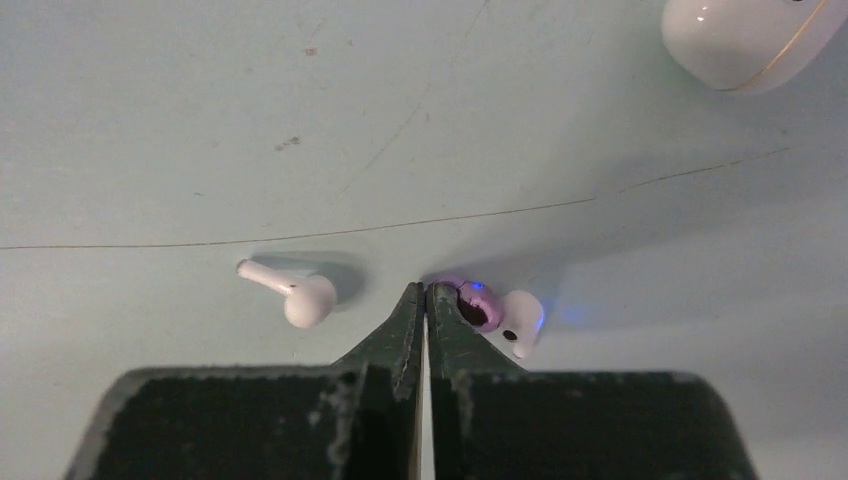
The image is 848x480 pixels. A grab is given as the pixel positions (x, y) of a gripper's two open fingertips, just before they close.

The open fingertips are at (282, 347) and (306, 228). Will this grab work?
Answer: Yes

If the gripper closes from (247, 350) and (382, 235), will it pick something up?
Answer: Yes

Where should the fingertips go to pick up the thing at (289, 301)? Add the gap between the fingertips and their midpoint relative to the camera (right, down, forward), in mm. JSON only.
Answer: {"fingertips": [[292, 341], [303, 234]], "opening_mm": 41, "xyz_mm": [-43, 16, 142]}

